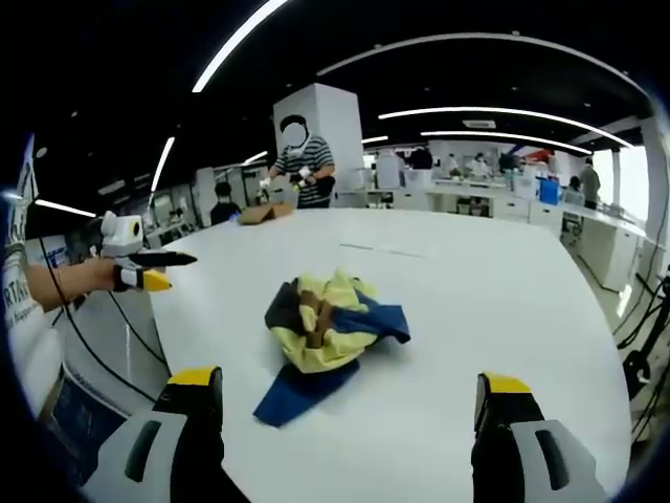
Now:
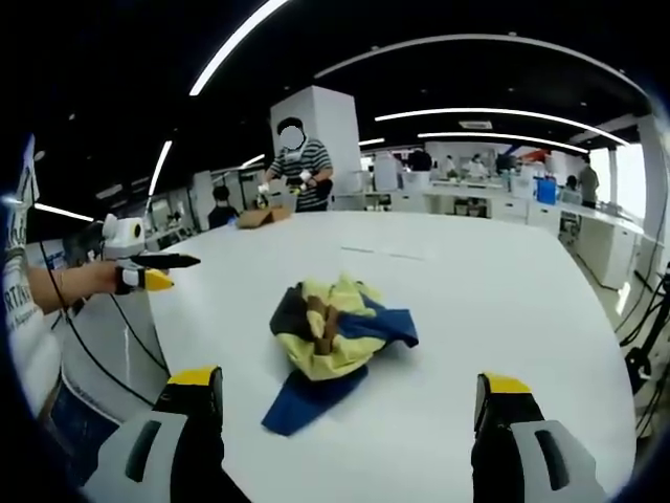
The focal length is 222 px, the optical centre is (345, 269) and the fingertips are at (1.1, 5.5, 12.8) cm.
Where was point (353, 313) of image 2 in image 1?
[347, 309]
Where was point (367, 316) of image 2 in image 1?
[360, 311]
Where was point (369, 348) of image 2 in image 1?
[360, 343]
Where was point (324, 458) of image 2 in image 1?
[313, 450]
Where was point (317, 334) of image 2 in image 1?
[309, 328]
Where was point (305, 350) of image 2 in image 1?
[298, 344]
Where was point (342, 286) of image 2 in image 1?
[337, 282]
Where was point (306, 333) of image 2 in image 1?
[298, 327]
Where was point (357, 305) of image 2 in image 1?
[351, 301]
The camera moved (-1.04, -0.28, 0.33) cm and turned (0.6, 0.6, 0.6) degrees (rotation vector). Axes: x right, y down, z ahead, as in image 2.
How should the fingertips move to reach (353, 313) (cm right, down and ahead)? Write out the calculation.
In image 1: (347, 309)
Lens distortion: small
Without the rotation = (347, 309) rotated by (-0.6, -0.6, -0.6) degrees = (345, 311)
Parallax in x = 345 − 353 = -8 px, too small to triangulate
Estimated depth ≈ 27.7 cm
Right of the camera = (x − centre x) × depth / focal length = (353 − 345) × 27.7 / 222 = 1.0 cm
Down from the camera = (y − centre y) × depth / focal length = (313 − 269) × 27.7 / 222 = 5.5 cm
Offset = (right, down, depth) − fingertips = (1.0, 5.5, 27.7) − (1.1, 5.5, 12.8) = (-0.1, 0.0, 14.9) cm
Is that point where the fingertips would close? no
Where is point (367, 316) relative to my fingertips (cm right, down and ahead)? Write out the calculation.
In image 1: (360, 311)
Lens distortion: small
Without the rotation = (360, 311) rotated by (-0.6, -0.6, -0.6) degrees = (358, 313)
Parallax in x = 358 − 367 = -9 px, too small to triangulate
Estimated depth ≈ 26.5 cm
Right of the camera = (x − centre x) × depth / focal length = (367 − 345) × 26.5 / 222 = 2.6 cm
Down from the camera = (y − centre y) × depth / focal length = (316 − 269) × 26.5 / 222 = 5.6 cm
Offset = (right, down, depth) − fingertips = (2.6, 5.6, 26.5) − (1.1, 5.5, 12.8) = (1.5, 0.1, 13.7) cm
Is that point where the fingertips would close? no
